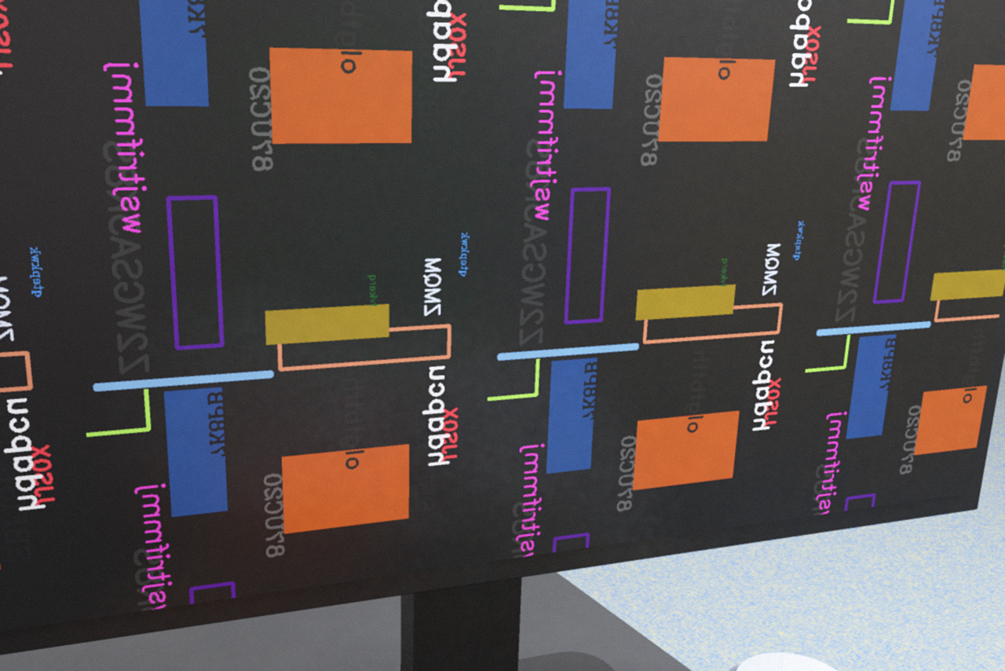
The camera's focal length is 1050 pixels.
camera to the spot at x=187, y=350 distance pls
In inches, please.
Around 16.6 inches.

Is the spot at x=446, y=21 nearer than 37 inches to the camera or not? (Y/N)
Y.

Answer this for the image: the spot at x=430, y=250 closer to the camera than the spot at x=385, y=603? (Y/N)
Y.

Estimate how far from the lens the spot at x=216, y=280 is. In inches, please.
Around 16.5 inches.

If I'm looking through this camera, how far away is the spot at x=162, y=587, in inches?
Around 17.6 inches.

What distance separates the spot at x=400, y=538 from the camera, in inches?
Around 18.8 inches.

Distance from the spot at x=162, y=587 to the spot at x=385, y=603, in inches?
Around 10.7 inches.

